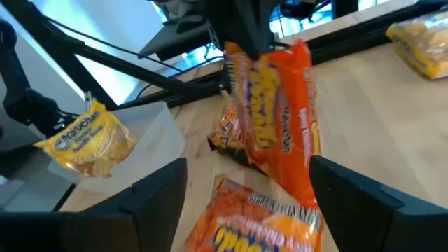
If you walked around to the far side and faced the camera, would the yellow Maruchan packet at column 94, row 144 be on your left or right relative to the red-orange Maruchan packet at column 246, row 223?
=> right
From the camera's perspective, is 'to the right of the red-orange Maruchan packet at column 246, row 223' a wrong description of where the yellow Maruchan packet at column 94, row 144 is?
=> yes
